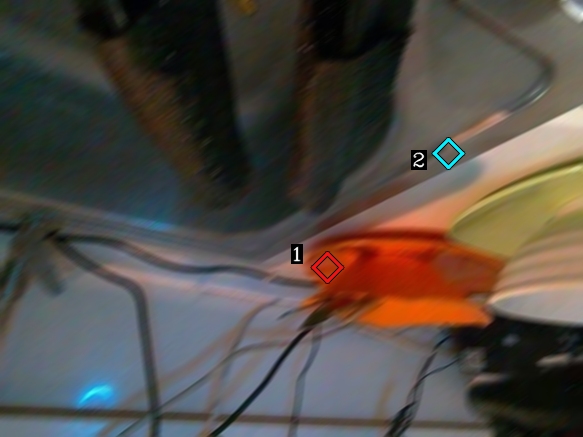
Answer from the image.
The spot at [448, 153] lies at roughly 21.2 cm from the camera.
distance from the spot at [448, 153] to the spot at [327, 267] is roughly 25.1 cm
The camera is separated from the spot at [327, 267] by 44.0 cm.
